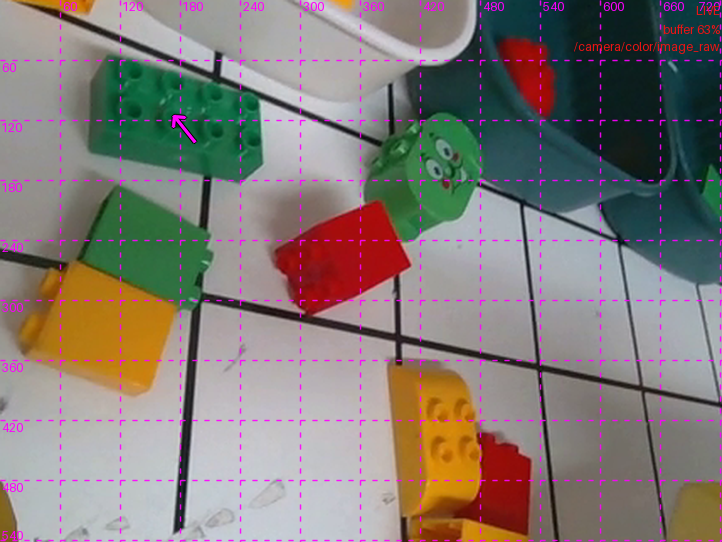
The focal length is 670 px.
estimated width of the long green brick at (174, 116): 35 millimeters.
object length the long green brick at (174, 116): 65 millimeters.
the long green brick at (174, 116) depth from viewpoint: 245 millimeters.
